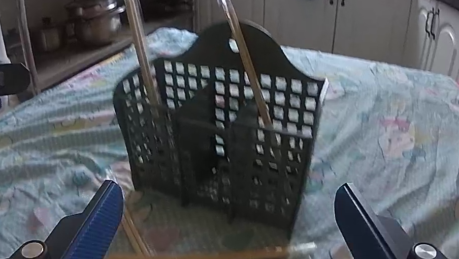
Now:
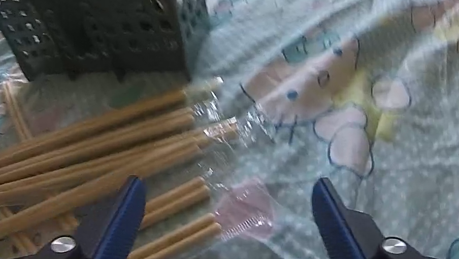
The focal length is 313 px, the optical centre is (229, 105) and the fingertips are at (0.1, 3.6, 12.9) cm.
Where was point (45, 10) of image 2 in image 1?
[183, 150]
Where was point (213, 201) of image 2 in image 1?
out of view
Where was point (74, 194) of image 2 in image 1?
out of view
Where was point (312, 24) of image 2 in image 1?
[383, 207]
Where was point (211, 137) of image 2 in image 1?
out of view
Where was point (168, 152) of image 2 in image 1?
out of view
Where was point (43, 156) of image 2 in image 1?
out of view
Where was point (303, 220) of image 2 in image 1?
out of view
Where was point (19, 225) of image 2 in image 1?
out of view
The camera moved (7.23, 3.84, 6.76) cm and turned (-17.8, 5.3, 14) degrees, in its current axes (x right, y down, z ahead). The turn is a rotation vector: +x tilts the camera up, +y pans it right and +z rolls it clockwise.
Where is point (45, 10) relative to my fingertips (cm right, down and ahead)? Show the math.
In image 1: (183, 150)
Lens distortion: too large to triangulate
Depth ≈ 19.2 cm
Right of the camera ≈ -13.4 cm
Down from the camera ≈ -6.9 cm
Offset = (right, down, depth) - fingertips = (-13.4, -6.9, 19.2) - (0.1, 3.6, 12.9) = (-13.5, -10.5, 6.3) cm
Between the fingers? no
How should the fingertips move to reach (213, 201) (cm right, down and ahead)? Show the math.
In image 1: out of view, so can't triangulate
Depth ≈ 14.7 cm
Right of the camera ≈ -0.8 cm
Down from the camera ≈ 4.7 cm
Offset = (right, down, depth) - fingertips = (-0.8, 4.7, 14.7) - (0.1, 3.6, 12.9) = (-0.9, 1.1, 1.8) cm
Between the fingers? maybe
